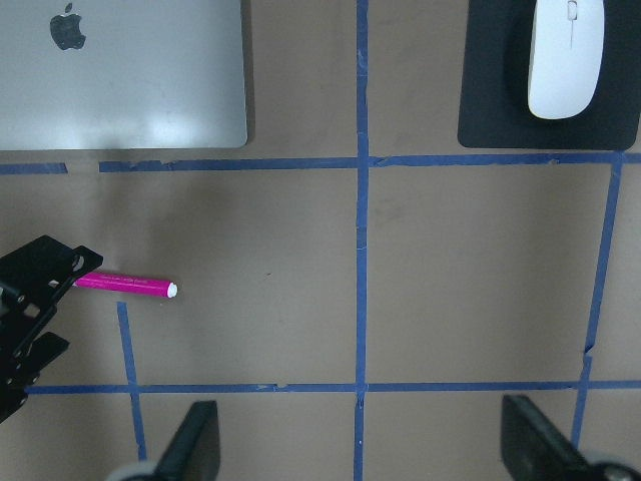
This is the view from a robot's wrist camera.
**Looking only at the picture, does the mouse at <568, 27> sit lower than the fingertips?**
no

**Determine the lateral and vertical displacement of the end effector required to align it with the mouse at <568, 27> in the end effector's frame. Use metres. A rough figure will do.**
right by 0.19 m; up by 0.21 m

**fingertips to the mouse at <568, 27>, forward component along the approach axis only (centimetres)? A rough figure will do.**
24 cm

